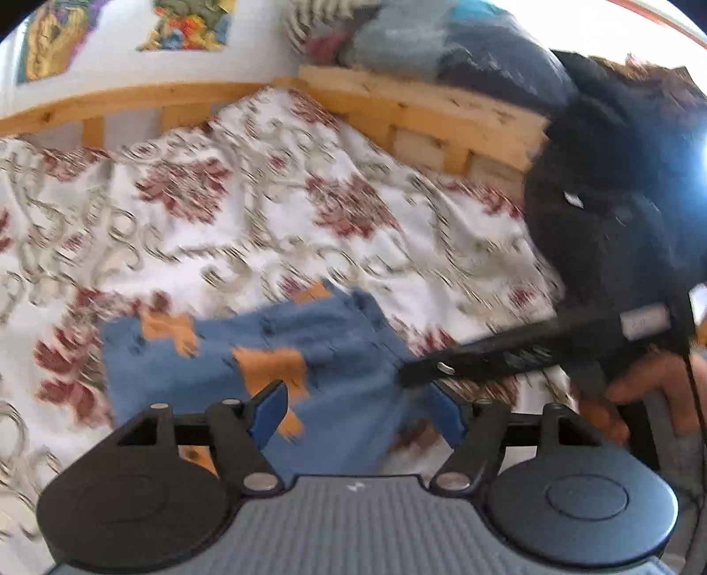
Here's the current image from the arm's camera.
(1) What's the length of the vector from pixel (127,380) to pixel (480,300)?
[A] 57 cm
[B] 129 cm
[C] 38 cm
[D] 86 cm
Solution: [C]
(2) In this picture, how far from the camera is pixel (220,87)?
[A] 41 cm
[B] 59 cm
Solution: [B]
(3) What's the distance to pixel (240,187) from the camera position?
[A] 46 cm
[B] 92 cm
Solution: [A]
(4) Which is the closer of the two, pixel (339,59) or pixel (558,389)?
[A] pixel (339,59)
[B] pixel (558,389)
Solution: [B]
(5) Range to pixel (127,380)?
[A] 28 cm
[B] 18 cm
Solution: [B]
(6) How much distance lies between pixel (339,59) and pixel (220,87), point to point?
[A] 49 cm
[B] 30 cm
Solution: [B]
